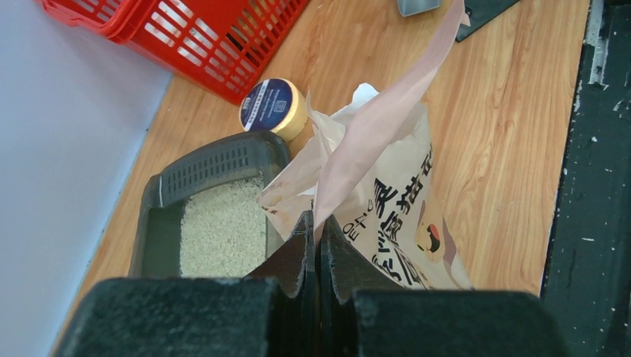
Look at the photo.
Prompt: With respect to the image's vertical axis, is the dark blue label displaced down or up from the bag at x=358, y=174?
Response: up

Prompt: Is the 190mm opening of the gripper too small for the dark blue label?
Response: no

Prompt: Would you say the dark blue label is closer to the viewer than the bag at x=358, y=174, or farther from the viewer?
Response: farther

